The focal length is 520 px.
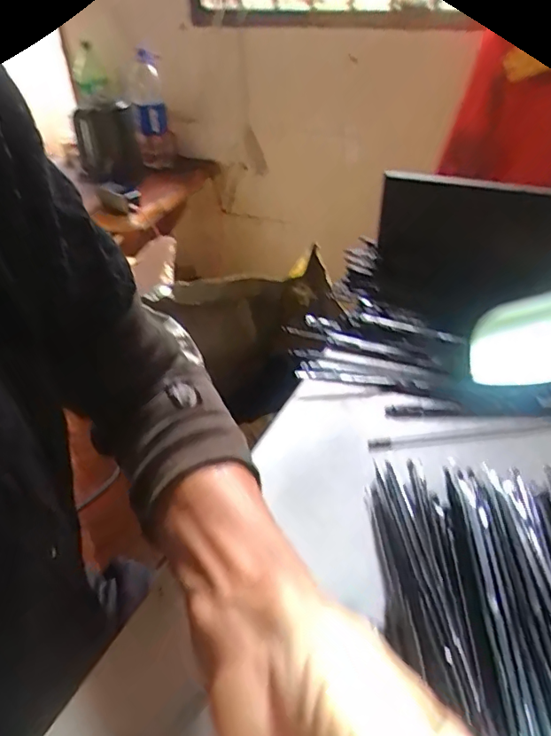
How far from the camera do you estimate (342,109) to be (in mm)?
1416

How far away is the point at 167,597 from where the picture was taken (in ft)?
0.97

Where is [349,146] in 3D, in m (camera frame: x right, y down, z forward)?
(0.208, -0.621, 1.463)

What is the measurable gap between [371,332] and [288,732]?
14.30 inches

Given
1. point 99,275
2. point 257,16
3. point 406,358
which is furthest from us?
point 257,16

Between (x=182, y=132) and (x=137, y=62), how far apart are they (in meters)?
0.20

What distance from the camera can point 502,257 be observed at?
22.11 inches

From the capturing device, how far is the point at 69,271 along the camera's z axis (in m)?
0.23

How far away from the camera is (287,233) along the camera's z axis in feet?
6.17

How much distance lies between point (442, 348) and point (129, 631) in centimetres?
32.0

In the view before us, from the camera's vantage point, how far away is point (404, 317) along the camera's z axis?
1.566 feet

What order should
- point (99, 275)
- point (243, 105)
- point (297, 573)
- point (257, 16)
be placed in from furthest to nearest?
point (243, 105) > point (257, 16) > point (99, 275) > point (297, 573)

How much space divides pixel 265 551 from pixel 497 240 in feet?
1.53

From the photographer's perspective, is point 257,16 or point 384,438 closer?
point 384,438

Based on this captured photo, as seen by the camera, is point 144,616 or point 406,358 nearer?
point 144,616

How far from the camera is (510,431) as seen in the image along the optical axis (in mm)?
390

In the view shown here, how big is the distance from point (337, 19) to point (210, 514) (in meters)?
1.23

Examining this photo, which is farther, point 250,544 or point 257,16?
point 257,16

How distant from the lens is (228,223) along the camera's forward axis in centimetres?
157.2

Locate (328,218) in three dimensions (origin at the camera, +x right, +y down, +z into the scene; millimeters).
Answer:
(172, -488, 1702)

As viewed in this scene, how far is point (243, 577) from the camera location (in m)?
0.20

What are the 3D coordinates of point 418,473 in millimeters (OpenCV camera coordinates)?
(95, 70, 345)

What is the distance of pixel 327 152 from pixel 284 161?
23.6cm
